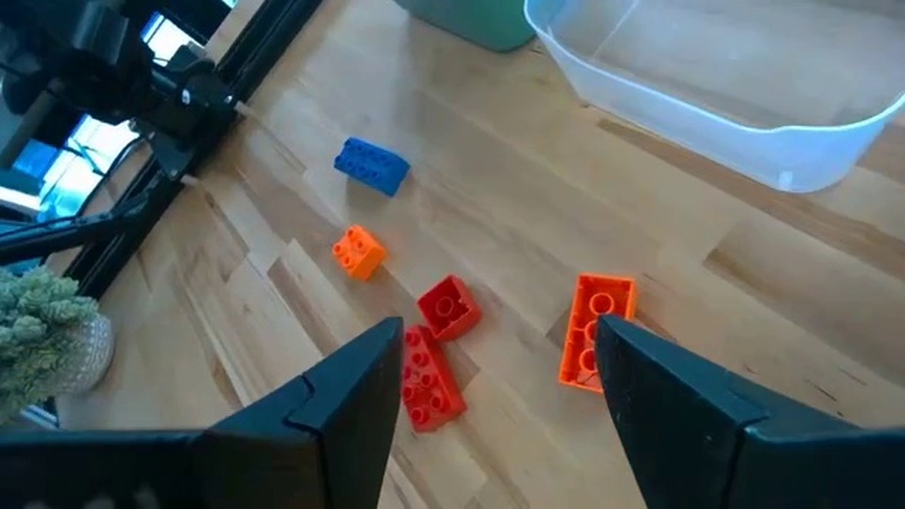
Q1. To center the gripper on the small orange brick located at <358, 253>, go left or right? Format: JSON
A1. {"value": "left"}

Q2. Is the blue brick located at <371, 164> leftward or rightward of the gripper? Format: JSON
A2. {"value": "left"}

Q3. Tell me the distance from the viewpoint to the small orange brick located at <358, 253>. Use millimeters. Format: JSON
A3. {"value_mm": 365}

